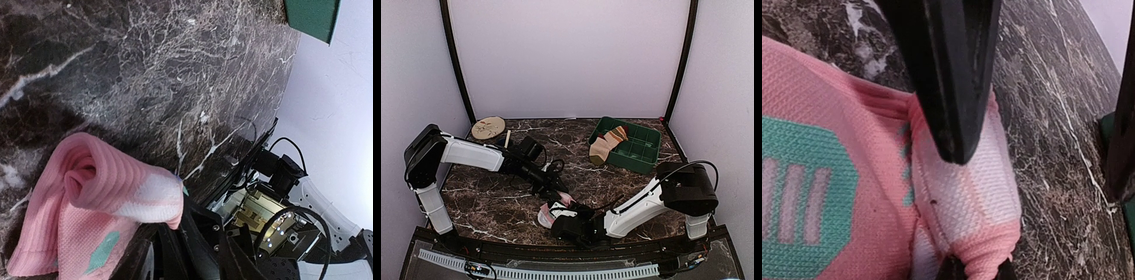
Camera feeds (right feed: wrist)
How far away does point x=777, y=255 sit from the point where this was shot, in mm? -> 71 mm
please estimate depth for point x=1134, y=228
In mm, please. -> 272 mm
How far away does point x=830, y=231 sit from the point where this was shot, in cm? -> 8.5 cm
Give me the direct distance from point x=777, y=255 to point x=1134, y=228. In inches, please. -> 13.1 in
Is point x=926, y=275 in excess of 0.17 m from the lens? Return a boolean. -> false
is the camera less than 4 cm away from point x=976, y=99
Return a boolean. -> false
